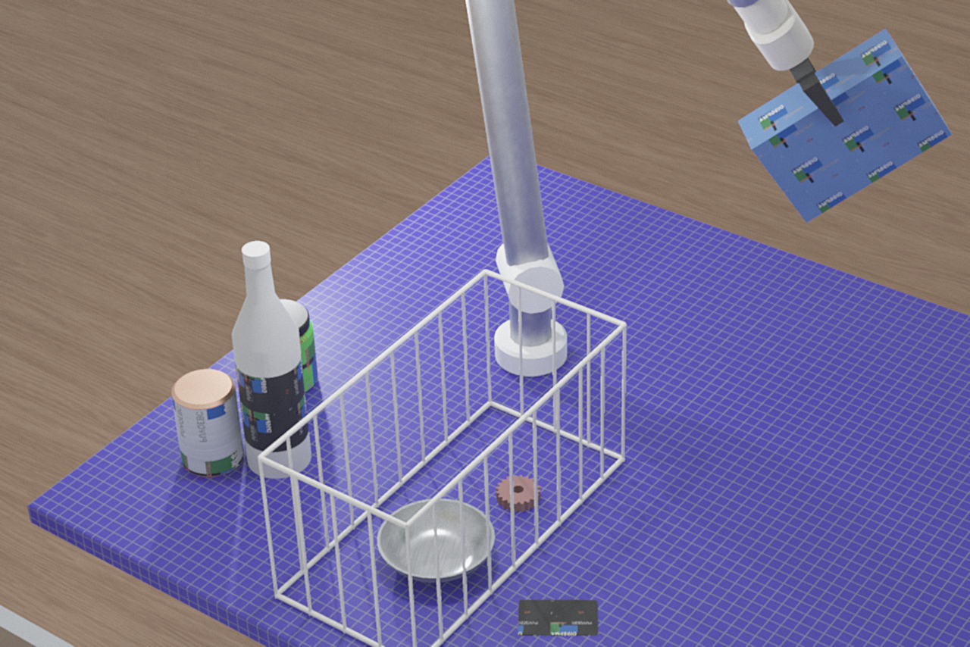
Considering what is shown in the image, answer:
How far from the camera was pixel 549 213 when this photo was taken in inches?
113.10

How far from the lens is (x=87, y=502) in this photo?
240.4 cm

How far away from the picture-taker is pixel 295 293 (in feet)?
13.386

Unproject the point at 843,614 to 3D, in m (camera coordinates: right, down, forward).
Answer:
(0.385, 0.314, 2.220)

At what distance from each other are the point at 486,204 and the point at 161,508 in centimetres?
73.5

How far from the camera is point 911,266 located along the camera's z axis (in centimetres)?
409.5

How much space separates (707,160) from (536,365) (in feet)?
6.442

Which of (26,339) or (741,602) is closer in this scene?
(741,602)

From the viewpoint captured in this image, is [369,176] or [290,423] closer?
[290,423]

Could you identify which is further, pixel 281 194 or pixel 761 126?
pixel 281 194

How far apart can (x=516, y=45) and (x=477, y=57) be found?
0.046 m

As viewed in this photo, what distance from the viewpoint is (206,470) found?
7.952ft

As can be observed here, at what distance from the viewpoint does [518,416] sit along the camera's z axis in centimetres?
250.4

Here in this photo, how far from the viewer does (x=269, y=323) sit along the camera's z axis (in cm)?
231.4

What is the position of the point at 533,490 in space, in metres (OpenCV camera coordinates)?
(0.056, 0.193, 2.379)

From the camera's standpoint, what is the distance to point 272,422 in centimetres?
237.9

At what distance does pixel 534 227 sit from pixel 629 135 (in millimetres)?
2104
